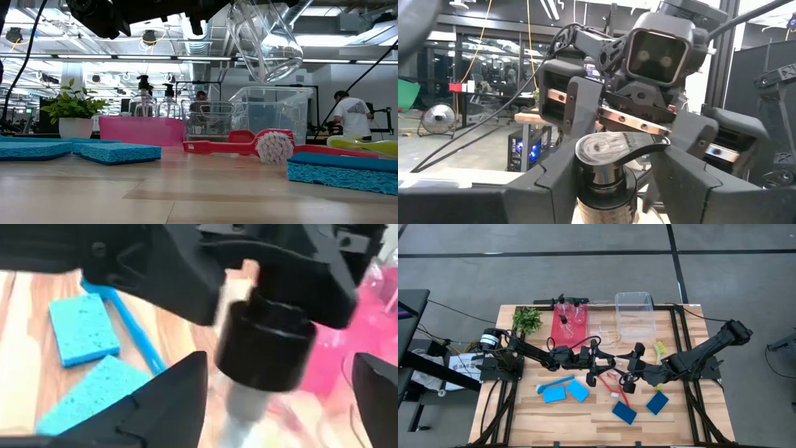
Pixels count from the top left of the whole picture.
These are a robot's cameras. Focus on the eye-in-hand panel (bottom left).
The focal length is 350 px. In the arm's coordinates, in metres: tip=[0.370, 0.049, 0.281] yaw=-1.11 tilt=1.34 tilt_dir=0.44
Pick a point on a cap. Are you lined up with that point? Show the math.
Cap: pixel (264, 344)
Spot straight below the gripper: (278, 383)
Error right in the picture ≈ -0.006 m
Error up in the picture ≈ 0.008 m
Picture right, in the arm's axes = (cos(yaw), sin(yaw)) = (cos(-1.11), sin(-1.11)) = (0.445, -0.896)
Picture up, in the arm's axes = (-sin(yaw), cos(yaw)) = (0.896, 0.445)
Move = error right × picture right + error up × picture up = -0.006 × (0.445, -0.896) + 0.008 × (0.896, 0.445) = (0.004, 0.009) m
New position = tip + move = (0.370, 0.049) + (0.004, 0.009) = (0.374, 0.058) m
Length of the move = √(0.004² + 0.009²) = 0.010 m
Lined up (within 0.02 m)? 0.010 < 0.02, so yes
